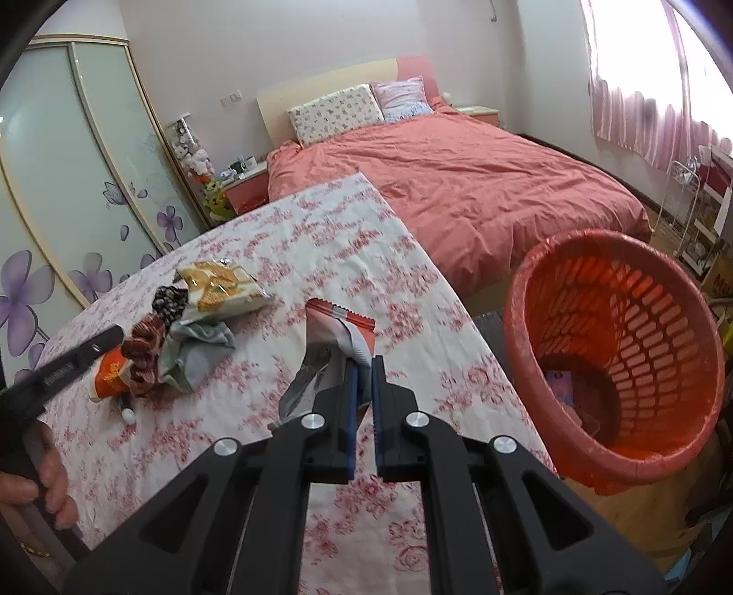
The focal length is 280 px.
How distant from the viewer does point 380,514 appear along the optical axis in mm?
129

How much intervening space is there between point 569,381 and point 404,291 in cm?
36.2

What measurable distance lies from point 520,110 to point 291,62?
94.04 inches

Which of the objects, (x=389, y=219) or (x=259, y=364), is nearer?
(x=259, y=364)

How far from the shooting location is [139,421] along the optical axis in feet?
0.672

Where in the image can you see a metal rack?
(701,214)

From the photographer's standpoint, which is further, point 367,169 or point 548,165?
point 367,169

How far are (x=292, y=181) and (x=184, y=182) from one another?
4.668 feet

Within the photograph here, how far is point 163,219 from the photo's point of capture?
163.0 centimetres

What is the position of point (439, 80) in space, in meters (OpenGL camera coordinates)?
(0.690, 2.019, -1.957)

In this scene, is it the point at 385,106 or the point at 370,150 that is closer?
the point at 370,150

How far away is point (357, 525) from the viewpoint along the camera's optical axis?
0.126m

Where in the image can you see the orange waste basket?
[619,362]

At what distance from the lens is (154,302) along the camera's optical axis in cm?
25.5

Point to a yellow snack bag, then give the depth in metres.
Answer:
(218, 286), 0.253 metres

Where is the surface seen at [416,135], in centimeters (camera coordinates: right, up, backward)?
(31.6, 99.9, -149.6)

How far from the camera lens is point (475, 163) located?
1.026 metres

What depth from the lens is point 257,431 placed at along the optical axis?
0.183 metres

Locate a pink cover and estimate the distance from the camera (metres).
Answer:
(482, 183), 0.881 metres

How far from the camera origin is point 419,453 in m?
0.070

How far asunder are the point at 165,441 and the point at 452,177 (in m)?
1.112

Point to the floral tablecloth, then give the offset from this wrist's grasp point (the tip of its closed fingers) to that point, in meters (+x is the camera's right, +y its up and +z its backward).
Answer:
(275, 256), offset (-0.116, 0.091, -0.217)
